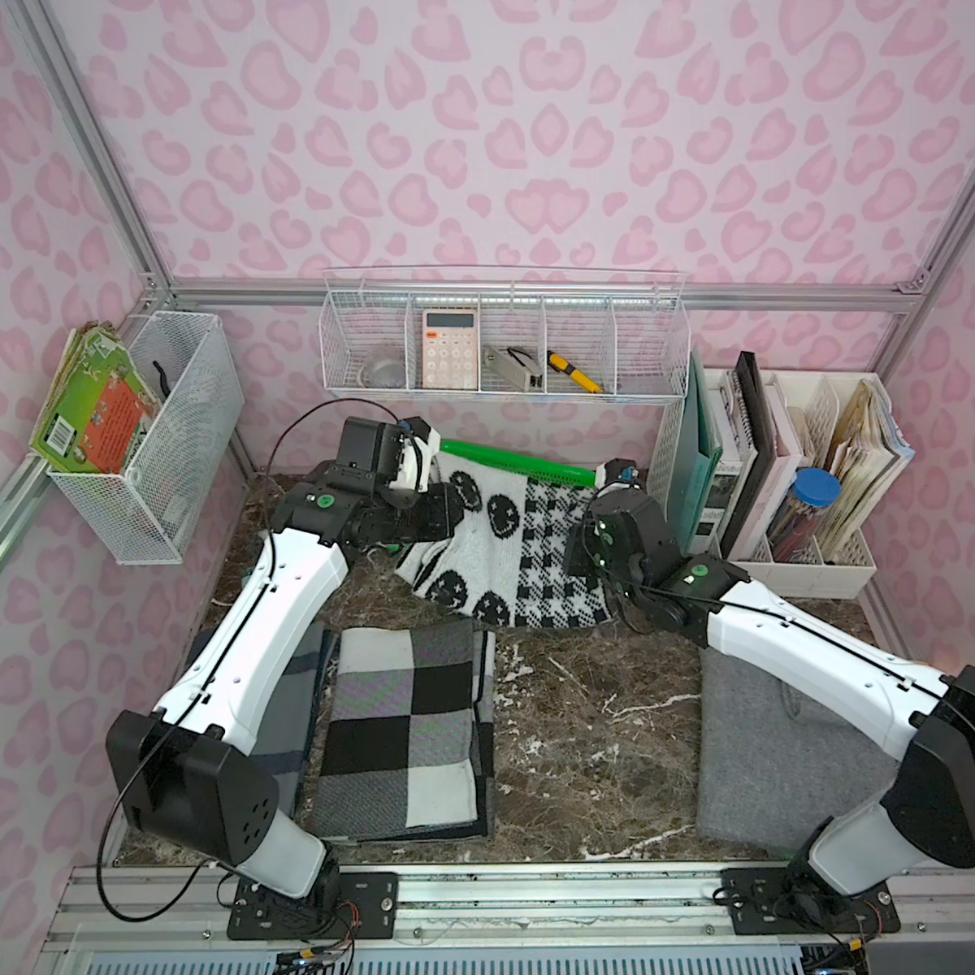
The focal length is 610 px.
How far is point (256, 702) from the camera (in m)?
0.459
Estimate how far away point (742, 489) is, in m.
0.909
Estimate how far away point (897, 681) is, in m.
0.466
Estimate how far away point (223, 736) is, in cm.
42.5
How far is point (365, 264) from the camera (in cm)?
95.3
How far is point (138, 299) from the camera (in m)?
0.918
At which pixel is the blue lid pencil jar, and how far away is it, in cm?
(794, 535), 98.1 cm
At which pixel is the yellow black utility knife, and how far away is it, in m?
(582, 380), 0.995 m
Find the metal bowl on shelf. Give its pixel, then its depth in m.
(380, 374), 0.963 m
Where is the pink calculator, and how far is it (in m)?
(450, 335), 0.964 m
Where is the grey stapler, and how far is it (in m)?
(526, 374), 0.909 m
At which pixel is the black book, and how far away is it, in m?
(747, 371), 0.935 m
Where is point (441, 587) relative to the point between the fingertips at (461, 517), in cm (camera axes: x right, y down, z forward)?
-2.4, 9.1, -1.9
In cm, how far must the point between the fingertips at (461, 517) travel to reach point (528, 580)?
13.4
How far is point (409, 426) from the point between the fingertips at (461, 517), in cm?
14.4
